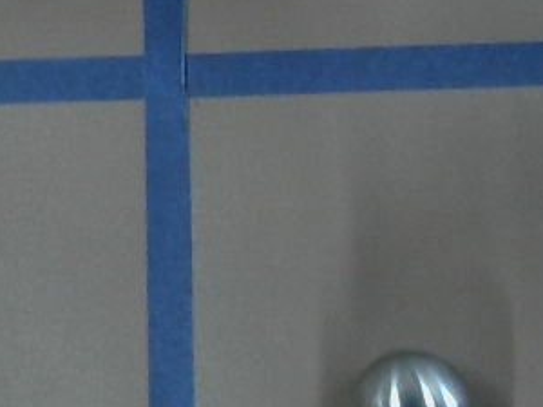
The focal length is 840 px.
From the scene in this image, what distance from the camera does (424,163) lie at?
7.20 inches

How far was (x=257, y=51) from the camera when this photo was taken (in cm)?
18.7

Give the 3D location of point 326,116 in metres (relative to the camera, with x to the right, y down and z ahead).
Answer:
(0.012, -0.019, 0.186)

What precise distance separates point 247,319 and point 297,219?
2.4 centimetres

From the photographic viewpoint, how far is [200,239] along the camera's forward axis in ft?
0.62

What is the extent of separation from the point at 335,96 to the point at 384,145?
15 millimetres

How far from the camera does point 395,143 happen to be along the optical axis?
18.4 centimetres

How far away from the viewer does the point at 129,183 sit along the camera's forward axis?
0.19 meters

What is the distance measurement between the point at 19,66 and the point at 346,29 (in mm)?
74

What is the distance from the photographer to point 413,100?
183mm

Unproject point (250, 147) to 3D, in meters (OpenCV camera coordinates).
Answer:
(-0.005, -0.012, 0.188)

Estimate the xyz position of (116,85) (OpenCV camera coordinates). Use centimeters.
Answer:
(-3.4, -2.6, 19.2)

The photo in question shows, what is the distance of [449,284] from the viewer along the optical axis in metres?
0.18

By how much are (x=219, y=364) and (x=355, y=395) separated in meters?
0.03

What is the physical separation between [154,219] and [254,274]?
0.082ft

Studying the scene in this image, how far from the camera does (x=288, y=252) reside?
0.19m

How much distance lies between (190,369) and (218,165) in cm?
4.5

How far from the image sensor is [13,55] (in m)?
0.20
